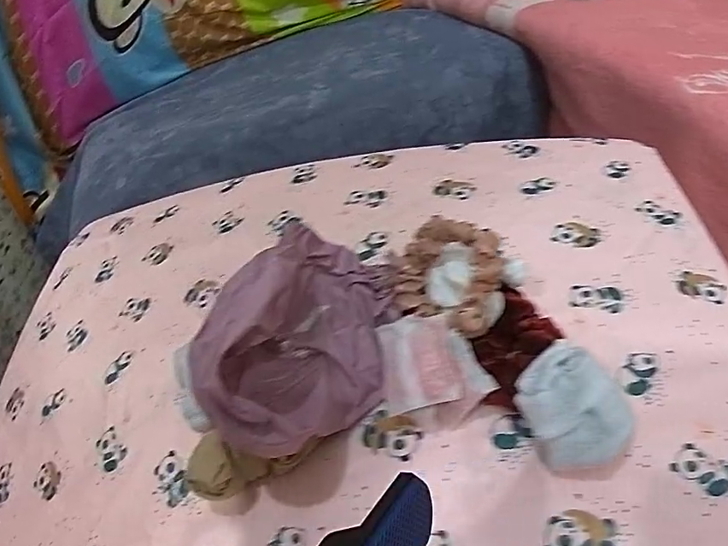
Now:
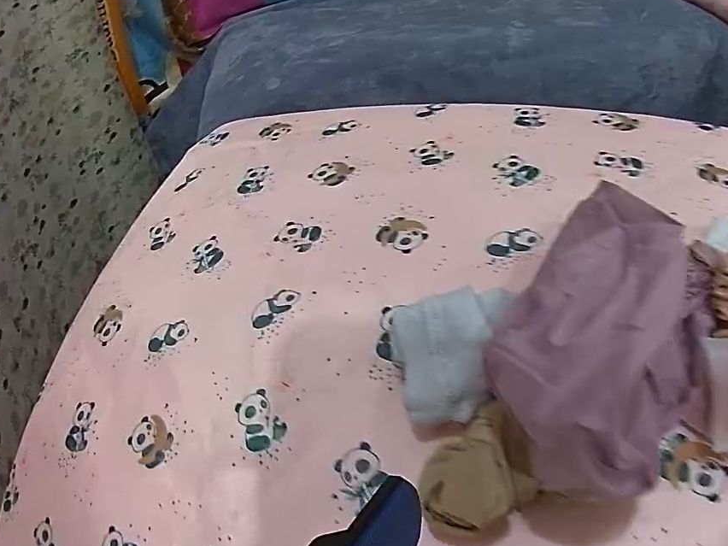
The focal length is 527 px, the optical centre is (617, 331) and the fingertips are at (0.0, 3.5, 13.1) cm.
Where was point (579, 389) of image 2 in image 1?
[240, 388]
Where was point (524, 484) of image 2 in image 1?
[252, 462]
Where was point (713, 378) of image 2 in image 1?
[385, 358]
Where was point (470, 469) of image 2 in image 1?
[203, 456]
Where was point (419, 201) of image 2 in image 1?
[215, 263]
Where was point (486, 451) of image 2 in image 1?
[216, 436]
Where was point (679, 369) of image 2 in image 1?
[376, 357]
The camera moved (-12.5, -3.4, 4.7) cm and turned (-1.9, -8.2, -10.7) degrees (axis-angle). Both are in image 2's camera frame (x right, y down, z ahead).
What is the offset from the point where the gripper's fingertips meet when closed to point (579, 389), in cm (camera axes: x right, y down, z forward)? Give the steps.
In image 1: (240, 388)
Lens distortion: too large to triangulate
Depth ≈ 14.9 cm
Right of the camera = (x - centre x) · depth / focal length = (579 - 617) · 14.9 / 527 = -1.1 cm
Down from the camera = (y - centre y) · depth / focal length = (389 - 331) · 14.9 / 527 = 1.6 cm
Offset = (right, down, depth) - fingertips = (-1.1, 1.6, 14.9) - (0.0, 3.5, 13.1) = (-1.1, -1.9, 1.8) cm
Between the fingers? no
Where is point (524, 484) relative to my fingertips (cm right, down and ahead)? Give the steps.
In image 1: (252, 462)
Lens distortion: too large to triangulate
Depth ≈ 19.0 cm
Right of the camera ≈ -3.5 cm
Down from the camera ≈ 5.7 cm
Offset = (right, down, depth) - fingertips = (-3.5, 5.7, 19.0) - (0.0, 3.5, 13.1) = (-3.5, 2.2, 5.9) cm
Between the fingers? no
